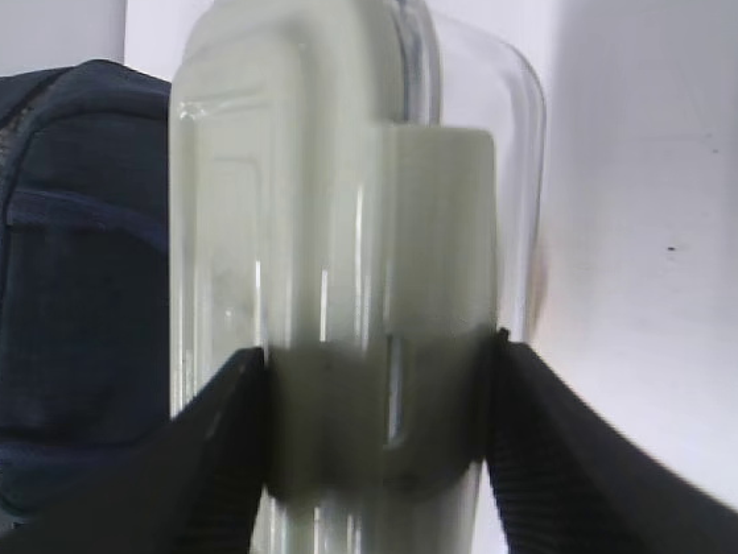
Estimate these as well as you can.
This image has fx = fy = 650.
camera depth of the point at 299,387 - 11.2 cm
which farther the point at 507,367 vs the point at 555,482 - the point at 507,367
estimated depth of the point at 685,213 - 21.9 cm
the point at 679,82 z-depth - 22.1 cm
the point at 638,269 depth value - 23.4 cm
